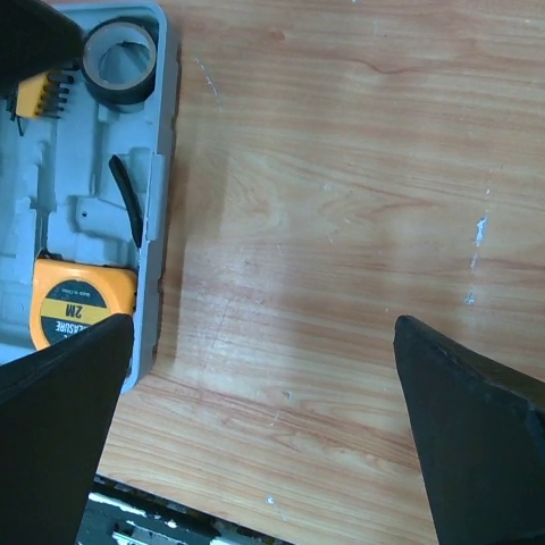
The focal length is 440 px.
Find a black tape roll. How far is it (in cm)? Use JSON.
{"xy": [119, 59], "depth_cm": 23.4}
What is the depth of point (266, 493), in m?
0.23
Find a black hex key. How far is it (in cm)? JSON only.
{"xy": [128, 199], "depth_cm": 23.5}
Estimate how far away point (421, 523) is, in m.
0.22
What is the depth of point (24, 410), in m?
0.09
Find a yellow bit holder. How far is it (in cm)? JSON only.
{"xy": [39, 92], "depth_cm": 24.2}
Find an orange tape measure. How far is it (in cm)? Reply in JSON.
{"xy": [78, 311], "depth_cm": 22.8}
